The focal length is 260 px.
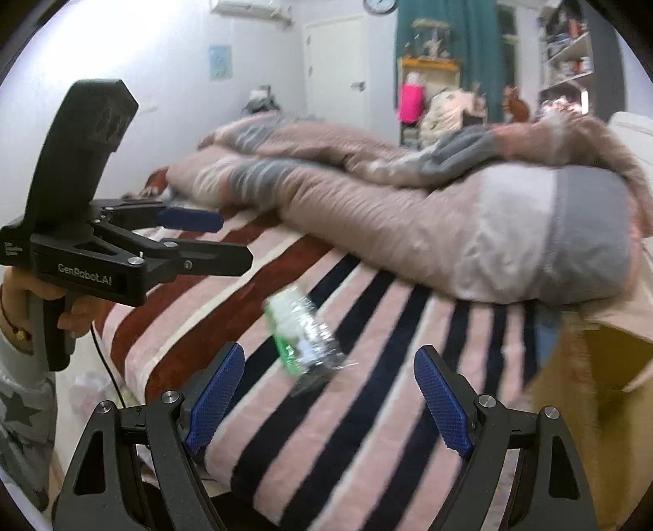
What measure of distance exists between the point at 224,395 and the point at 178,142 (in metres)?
2.501

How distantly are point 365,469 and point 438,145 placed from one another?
1.974 ft

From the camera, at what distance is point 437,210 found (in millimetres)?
396

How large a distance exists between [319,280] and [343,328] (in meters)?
0.107

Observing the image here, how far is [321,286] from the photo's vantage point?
1.335ft

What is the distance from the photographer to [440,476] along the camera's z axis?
0.168 metres

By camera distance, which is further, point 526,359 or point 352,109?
point 352,109

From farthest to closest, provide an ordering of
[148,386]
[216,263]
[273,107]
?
[273,107]
[148,386]
[216,263]

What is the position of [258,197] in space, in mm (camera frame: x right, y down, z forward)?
(-151, -153, 545)

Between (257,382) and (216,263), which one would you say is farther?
(257,382)

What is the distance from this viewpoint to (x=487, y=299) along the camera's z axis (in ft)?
1.146

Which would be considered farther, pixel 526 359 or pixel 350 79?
pixel 350 79

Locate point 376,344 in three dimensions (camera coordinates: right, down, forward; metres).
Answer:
(0.065, 0.102, 0.313)

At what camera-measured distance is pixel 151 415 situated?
58mm

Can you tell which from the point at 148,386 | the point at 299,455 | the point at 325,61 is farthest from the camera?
the point at 325,61

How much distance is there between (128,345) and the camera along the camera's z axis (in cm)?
30.5

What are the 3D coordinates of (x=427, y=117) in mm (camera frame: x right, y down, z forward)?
(769, -1148, 1611)

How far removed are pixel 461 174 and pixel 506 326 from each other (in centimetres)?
29.9

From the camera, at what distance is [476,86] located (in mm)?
1783

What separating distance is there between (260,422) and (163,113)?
97.10 inches

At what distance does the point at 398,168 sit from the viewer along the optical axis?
51.0cm

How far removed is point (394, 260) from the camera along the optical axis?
1.309ft

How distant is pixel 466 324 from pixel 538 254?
159 millimetres
